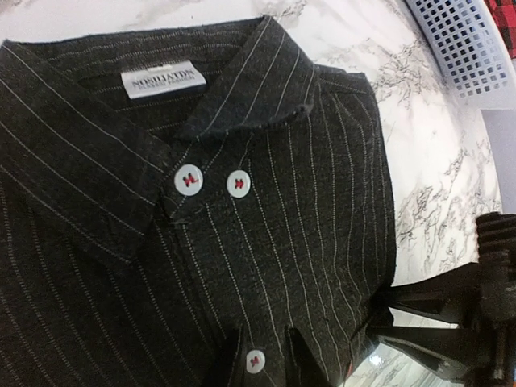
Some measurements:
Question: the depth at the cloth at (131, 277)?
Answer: about 9.2 centimeters

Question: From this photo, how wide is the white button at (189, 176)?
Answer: about 1.1 centimeters

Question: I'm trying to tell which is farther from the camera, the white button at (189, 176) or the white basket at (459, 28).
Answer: the white basket

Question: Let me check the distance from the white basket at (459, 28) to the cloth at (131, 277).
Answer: about 39.5 centimeters

